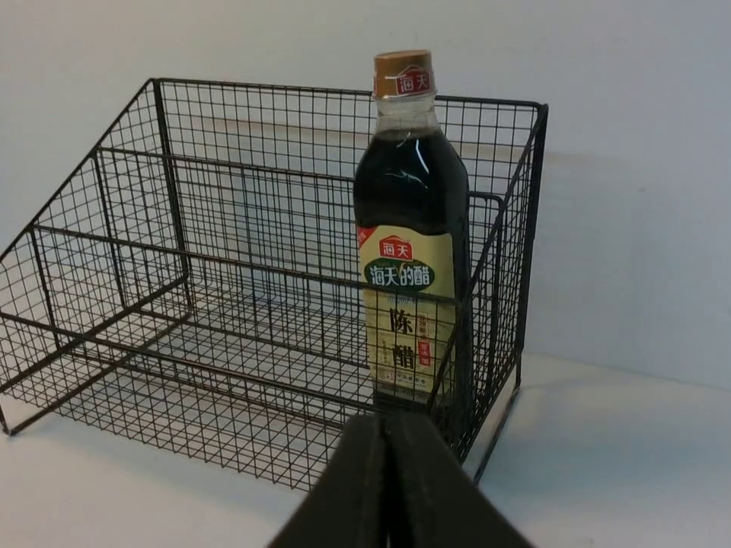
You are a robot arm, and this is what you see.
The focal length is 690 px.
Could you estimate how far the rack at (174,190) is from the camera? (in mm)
I'd say 741mm.
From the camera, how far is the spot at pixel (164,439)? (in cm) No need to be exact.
58cm from the camera.
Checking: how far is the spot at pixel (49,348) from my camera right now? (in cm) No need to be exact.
Estimated at 71cm.
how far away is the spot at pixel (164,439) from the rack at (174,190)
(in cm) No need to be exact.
That's roughly 28cm.
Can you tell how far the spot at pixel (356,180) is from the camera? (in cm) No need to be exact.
42cm.
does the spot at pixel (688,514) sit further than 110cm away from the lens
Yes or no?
no
